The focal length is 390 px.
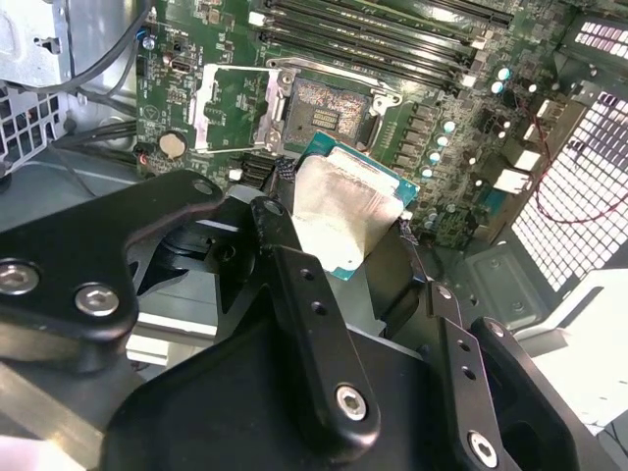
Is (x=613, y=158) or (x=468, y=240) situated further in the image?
(x=468, y=240)

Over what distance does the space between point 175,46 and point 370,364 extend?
26.4cm

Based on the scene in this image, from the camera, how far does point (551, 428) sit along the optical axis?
0.279 feet

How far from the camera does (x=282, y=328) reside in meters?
0.076

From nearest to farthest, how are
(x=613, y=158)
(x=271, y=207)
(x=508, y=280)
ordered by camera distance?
(x=271, y=207), (x=613, y=158), (x=508, y=280)

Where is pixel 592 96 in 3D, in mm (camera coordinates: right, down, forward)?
(183, -90, 251)

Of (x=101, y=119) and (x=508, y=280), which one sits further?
(x=101, y=119)

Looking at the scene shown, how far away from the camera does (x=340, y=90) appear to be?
28.5 centimetres

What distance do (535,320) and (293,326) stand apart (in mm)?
227

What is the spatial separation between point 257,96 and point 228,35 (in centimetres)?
4.5

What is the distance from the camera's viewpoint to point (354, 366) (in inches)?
2.69

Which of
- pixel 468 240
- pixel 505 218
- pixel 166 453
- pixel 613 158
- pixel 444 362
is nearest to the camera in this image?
pixel 166 453

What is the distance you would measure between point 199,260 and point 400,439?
0.068 metres

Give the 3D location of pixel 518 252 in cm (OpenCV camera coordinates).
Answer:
(15.6, 1.4, 29.3)

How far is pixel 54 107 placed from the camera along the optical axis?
298mm

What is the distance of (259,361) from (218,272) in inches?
1.84

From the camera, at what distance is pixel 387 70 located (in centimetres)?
27.6

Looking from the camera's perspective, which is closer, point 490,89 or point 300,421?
point 300,421

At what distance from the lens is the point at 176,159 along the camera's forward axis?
32.0cm

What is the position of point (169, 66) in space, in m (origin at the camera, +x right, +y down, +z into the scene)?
(-0.103, -0.121, 0.279)

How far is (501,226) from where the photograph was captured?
0.319 meters

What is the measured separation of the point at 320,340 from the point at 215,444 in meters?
0.024

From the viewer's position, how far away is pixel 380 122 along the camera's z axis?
29.4 cm
